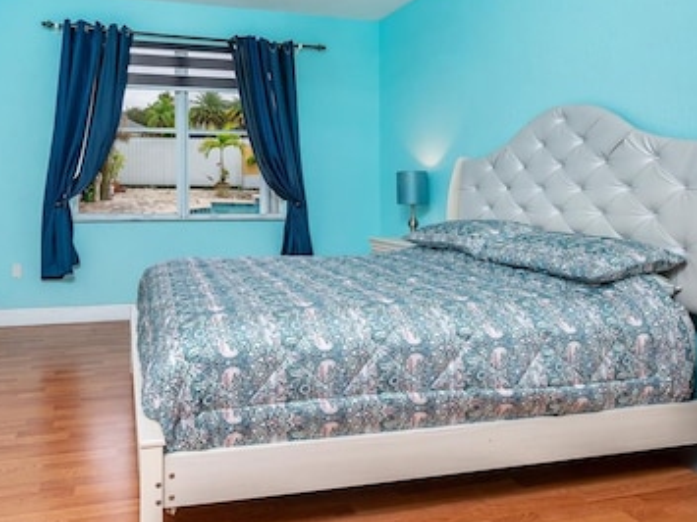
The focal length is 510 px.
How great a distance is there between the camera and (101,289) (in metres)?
3.89

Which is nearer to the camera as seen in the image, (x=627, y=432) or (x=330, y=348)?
(x=330, y=348)

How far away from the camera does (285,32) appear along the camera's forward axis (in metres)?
4.29

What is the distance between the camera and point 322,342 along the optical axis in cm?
158

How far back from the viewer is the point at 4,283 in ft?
11.7

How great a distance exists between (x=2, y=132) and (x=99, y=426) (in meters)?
2.61

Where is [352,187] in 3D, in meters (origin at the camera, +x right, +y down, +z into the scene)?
(0.00, -0.68, 4.74)

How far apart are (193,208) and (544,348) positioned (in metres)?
3.13

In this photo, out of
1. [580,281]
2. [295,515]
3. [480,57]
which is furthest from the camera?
[480,57]

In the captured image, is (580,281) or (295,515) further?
(580,281)

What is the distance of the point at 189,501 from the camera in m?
1.45

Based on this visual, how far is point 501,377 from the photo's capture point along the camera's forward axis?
1.82m

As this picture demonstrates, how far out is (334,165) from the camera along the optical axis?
4.64 metres

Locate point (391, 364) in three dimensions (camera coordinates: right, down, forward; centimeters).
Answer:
(11, 30, 166)

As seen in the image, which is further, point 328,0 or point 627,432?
point 328,0

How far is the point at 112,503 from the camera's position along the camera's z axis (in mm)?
1717

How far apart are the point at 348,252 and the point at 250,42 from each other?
2027mm

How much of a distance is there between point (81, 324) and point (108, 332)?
36 centimetres

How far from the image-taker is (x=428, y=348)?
1.71 metres

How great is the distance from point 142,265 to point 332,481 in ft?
9.72

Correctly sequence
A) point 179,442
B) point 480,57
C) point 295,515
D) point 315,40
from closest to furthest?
point 179,442, point 295,515, point 480,57, point 315,40

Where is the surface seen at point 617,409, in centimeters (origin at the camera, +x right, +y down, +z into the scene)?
(87, 49, 206)

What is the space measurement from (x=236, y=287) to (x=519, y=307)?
1015mm
